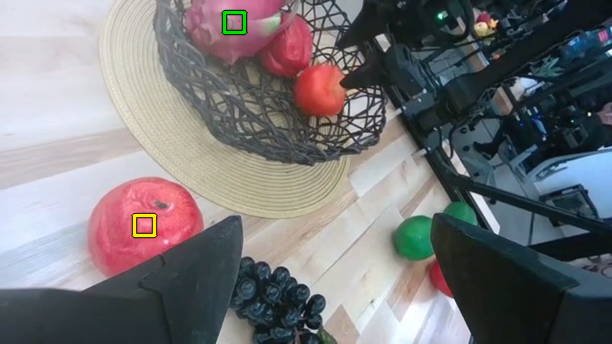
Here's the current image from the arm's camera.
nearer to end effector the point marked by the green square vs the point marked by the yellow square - the point marked by the yellow square
